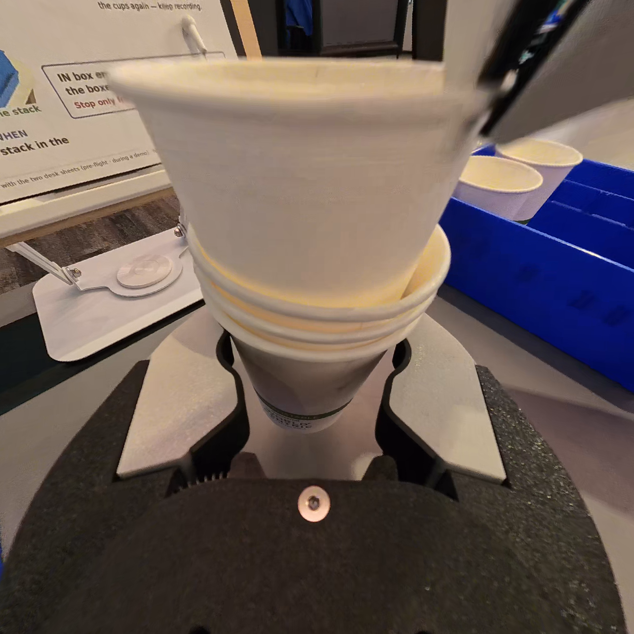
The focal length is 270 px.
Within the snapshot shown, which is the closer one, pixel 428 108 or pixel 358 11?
pixel 428 108

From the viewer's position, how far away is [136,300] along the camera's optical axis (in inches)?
12.03

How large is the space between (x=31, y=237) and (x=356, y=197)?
244 millimetres

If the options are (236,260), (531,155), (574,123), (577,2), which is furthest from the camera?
(574,123)

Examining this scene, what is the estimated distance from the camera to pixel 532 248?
23.1 cm

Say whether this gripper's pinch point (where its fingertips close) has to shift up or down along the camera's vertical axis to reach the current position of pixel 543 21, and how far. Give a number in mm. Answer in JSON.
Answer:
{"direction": "up", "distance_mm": 36}

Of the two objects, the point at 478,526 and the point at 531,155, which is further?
the point at 531,155

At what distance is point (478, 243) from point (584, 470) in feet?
0.669

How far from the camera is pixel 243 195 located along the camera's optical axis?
0.048 m

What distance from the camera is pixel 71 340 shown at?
268 millimetres

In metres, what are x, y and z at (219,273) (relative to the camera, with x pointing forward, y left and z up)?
(0.067, 0.025, 0.011)

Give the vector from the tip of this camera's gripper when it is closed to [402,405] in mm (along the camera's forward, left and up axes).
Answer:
(-71, -24, -32)

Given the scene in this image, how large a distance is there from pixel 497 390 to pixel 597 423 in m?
0.238

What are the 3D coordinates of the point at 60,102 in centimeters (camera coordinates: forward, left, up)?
(17.1, 16.5, 13.8)

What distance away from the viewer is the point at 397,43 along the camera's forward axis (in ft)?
2.205

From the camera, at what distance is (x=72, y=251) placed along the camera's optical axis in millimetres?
1574

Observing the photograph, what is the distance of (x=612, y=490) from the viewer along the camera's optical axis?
0.626 ft

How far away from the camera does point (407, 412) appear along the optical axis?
0.235 ft

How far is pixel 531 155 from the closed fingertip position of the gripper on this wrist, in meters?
0.377

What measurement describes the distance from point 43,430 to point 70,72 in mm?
262

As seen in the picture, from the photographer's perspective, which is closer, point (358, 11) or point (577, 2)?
point (577, 2)

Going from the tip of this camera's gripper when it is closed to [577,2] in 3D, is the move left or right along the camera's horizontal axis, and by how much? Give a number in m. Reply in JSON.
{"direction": "right", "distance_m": 0.034}

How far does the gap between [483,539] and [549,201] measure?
46.0 cm

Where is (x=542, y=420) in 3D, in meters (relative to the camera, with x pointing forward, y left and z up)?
(0.223, -0.188, -0.087)

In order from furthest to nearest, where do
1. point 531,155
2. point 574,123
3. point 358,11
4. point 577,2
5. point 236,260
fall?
point 574,123, point 358,11, point 531,155, point 236,260, point 577,2

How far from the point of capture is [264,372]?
4.01 inches

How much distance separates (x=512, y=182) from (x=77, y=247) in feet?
6.995
